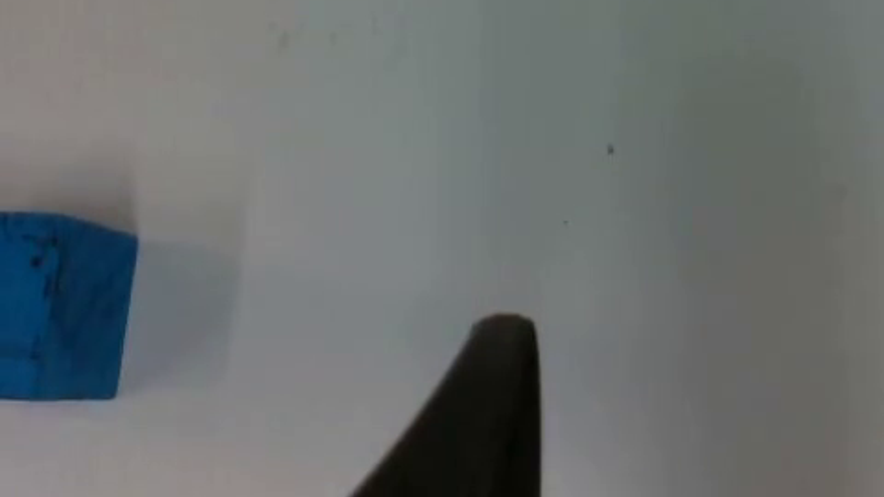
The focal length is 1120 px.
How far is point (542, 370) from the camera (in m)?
0.341
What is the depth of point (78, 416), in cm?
34.0
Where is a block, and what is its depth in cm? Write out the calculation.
Location: (67, 306)
Endpoints: (69, 216), (69, 398)
Size in the image = 398 - 216 = 182 px
Actual size ~ 5.1 cm
Depth = focal length * actual size / size in the image = 1120 * 5.1 / 182 = 31.4 cm
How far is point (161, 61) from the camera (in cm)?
37.0
